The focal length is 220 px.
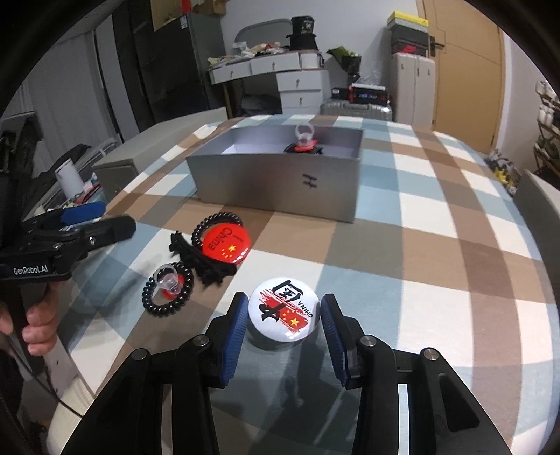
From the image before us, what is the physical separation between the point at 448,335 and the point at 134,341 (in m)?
0.238

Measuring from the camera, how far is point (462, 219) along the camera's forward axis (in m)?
0.183

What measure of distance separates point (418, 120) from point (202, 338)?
169.7 cm

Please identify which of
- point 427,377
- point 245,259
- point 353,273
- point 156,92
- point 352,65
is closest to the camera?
point 427,377

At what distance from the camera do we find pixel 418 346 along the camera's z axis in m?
0.110

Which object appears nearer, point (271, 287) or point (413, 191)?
point (271, 287)

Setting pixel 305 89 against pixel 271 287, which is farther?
pixel 305 89

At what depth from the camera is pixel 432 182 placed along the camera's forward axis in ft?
0.778

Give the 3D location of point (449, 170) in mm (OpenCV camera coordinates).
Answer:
(264, -118, 261)

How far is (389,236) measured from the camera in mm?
180

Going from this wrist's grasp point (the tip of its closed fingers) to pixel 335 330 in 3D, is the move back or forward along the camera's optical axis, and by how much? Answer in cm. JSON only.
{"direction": "back", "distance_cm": 4.4}

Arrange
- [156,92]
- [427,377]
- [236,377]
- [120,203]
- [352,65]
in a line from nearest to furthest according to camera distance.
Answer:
[427,377] < [236,377] < [120,203] < [352,65] < [156,92]

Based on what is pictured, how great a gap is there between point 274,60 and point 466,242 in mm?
1713

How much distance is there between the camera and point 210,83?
1490 mm

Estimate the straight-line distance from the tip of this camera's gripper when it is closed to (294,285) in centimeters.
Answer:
1.1

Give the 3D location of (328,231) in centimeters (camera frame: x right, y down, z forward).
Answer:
(3.9, -1.1, 19.4)

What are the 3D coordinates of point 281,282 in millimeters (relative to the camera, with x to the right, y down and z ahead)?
(-3, 24, 132)

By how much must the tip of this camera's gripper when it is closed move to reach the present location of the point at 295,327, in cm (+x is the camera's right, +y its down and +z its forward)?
(0.4, 0.9, -1.8)

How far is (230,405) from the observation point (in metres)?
0.100

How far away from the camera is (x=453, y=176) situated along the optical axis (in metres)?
0.246

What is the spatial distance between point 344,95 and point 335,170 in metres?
1.421

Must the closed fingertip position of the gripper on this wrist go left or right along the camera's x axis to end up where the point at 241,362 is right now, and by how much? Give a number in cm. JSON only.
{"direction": "left", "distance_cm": 2.9}

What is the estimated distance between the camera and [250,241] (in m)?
0.196

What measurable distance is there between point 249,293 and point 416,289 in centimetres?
12.7

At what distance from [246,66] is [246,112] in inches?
19.18

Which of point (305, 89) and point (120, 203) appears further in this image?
point (305, 89)

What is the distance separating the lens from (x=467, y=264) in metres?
0.144
